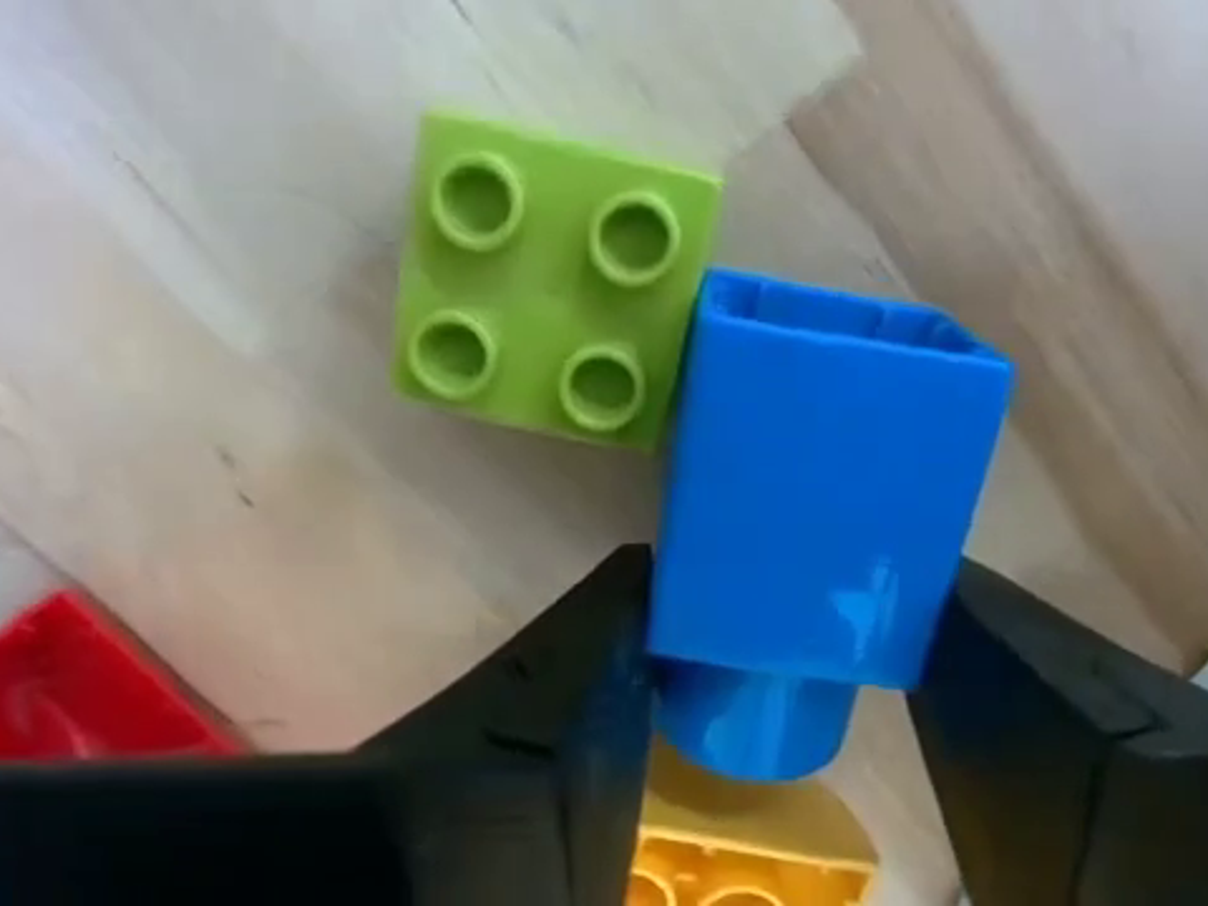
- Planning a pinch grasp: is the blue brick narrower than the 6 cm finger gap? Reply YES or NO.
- YES.
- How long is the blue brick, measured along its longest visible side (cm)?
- 5.8 cm.
